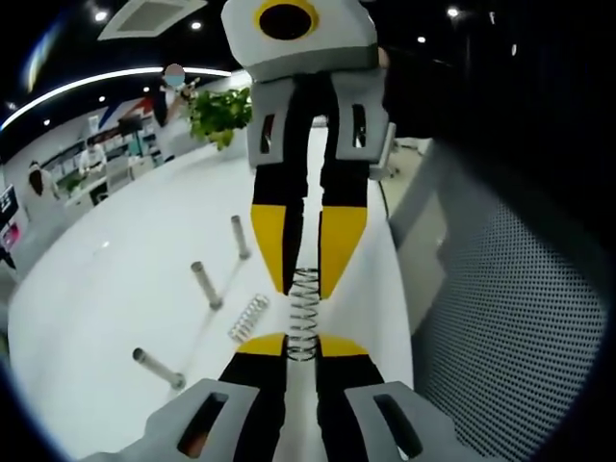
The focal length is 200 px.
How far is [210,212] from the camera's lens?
1.249 feet

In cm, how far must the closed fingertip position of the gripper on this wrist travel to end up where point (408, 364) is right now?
10.0

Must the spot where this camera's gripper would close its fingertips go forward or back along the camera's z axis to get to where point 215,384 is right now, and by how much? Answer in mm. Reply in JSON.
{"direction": "back", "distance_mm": 64}

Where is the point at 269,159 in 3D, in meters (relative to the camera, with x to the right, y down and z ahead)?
(-0.020, -0.043, 0.105)

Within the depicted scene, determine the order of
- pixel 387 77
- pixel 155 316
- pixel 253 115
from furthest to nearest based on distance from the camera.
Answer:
pixel 155 316 → pixel 253 115 → pixel 387 77

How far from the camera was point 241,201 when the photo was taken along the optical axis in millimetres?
408

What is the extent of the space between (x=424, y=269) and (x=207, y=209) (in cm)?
40.5

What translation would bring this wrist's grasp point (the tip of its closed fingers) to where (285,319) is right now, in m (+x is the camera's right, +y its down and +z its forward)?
(-0.024, 0.019, 0.068)

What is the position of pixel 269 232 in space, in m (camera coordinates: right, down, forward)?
(-0.019, -0.003, 0.103)

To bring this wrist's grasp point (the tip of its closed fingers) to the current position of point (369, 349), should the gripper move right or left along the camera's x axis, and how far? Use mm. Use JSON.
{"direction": "right", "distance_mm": 51}

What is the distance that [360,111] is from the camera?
90 millimetres

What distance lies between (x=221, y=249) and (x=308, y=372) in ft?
0.676

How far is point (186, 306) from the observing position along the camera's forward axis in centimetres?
19.2

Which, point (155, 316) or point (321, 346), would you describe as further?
point (155, 316)

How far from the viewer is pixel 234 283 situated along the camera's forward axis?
0.223 meters

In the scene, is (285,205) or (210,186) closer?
(285,205)

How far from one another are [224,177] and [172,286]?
0.437 metres

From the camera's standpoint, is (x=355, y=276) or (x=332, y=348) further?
(x=355, y=276)

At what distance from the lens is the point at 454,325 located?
13.7 cm

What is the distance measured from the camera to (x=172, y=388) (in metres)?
0.112

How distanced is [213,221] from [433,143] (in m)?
0.388

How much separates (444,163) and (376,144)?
0.196 metres

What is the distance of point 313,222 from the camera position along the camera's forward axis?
0.324m

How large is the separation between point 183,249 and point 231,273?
0.115m

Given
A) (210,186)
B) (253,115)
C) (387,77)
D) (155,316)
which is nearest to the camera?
(387,77)

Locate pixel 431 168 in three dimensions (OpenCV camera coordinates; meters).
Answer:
(0.175, -0.096, 0.234)

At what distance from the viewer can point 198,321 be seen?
0.579 ft
